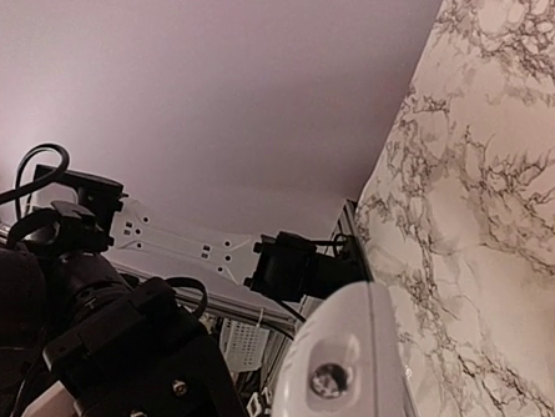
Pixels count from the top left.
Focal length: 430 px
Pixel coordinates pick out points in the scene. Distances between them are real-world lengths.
the point at [16, 85] ↔ the point at [387, 205] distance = 0.706 m
camera depth of the point at [197, 55] = 0.688 m
the point at [192, 76] z distance from camera = 0.702 m
lens-to-point at [16, 85] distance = 0.704 m
distance between the point at [282, 205] and the point at [197, 55] = 0.309 m
the point at [72, 25] z-depth = 0.663 m
the point at [192, 76]–the point at [283, 56] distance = 0.158 m
